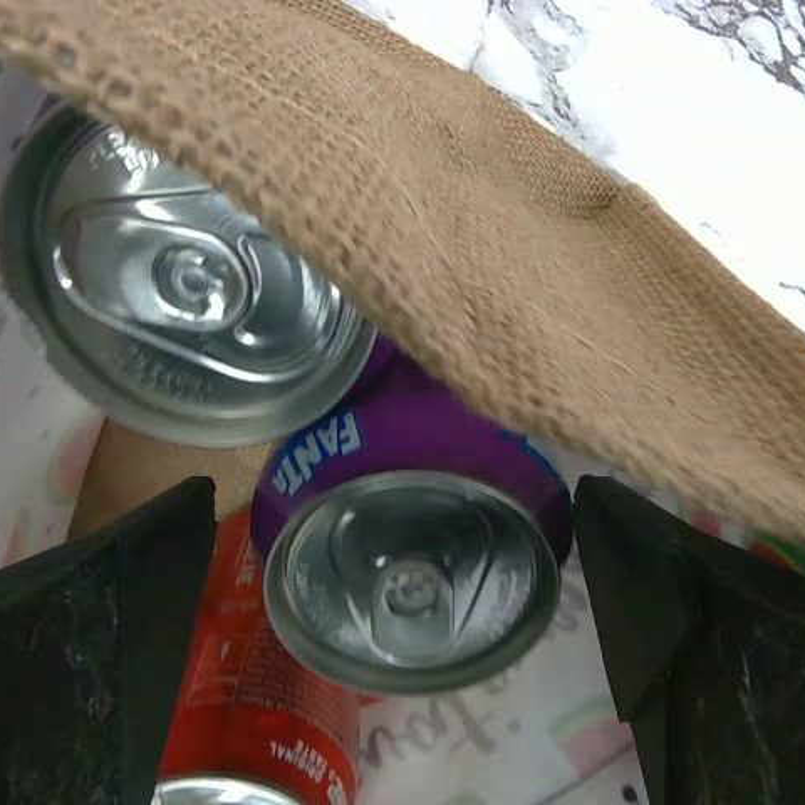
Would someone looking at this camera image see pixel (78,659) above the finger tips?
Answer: no
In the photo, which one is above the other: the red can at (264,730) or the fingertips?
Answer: the fingertips
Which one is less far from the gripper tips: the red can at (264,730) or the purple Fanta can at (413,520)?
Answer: the purple Fanta can
